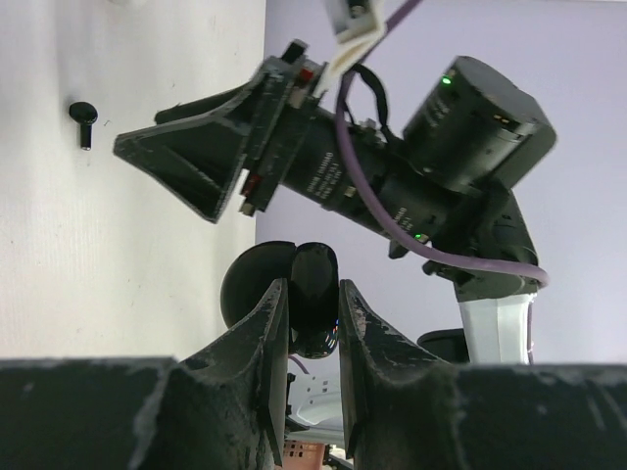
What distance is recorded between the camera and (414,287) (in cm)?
86.6

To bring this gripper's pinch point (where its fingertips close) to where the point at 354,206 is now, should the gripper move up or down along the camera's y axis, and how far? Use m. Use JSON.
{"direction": "up", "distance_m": 0.037}

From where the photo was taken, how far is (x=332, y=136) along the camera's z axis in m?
0.23

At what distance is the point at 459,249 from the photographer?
25.0 centimetres

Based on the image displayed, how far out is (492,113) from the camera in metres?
0.19

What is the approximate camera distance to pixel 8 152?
0.21 metres

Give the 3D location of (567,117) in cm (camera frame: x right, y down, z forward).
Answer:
(51.7, -24.4, 78.8)

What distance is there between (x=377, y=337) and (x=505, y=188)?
0.588 feet

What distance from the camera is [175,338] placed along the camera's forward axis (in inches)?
17.94

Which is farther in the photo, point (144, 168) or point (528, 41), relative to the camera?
point (528, 41)

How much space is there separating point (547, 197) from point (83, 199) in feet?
2.80

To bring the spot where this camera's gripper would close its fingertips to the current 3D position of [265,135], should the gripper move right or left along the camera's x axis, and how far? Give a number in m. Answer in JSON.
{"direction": "left", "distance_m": 0.026}

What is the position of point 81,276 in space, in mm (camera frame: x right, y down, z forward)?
(-176, 31, 280)

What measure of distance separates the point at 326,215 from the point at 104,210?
0.59 meters

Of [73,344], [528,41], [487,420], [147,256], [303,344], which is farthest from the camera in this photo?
[528,41]

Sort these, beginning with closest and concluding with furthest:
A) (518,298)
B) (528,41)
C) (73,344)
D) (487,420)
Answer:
(487,420), (73,344), (518,298), (528,41)

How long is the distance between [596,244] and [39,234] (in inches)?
38.15

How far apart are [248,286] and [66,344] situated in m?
0.19

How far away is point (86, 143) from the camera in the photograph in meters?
0.27

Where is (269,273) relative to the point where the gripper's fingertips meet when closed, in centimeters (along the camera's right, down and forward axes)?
(-1.8, -0.3, 1.1)

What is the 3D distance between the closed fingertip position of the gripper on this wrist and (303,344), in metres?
0.02

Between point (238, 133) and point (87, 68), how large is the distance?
0.488ft

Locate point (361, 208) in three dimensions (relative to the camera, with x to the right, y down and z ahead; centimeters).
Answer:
(2.7, -1.7, 24.5)

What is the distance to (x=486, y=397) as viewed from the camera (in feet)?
0.11

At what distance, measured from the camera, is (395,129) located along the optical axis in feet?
2.69

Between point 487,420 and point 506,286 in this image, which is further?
point 506,286

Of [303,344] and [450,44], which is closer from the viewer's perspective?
[303,344]
